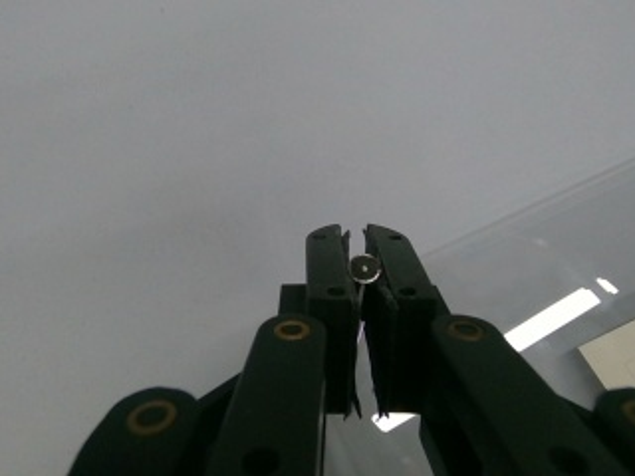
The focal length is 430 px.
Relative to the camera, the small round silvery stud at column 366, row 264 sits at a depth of 3.6 inches.
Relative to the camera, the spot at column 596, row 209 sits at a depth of 6.5 inches.
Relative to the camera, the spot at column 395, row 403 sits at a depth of 3.2 inches.
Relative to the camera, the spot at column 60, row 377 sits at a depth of 5.2 inches.
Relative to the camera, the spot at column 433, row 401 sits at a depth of 3.0 inches.
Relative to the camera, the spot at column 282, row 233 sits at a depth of 6.0 inches.
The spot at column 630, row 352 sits 5.9 inches from the camera.
